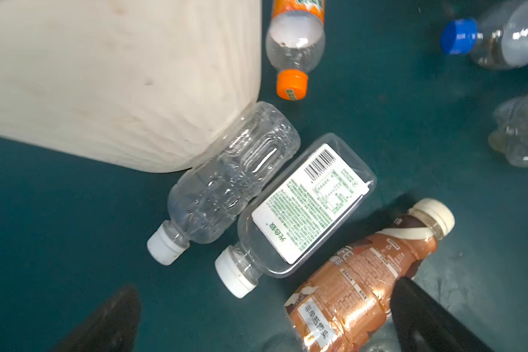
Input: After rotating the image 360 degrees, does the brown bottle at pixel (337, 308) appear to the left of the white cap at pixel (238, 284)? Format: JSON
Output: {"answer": "no"}
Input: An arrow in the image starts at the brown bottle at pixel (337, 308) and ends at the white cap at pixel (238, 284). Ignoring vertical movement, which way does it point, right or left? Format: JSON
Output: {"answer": "left"}
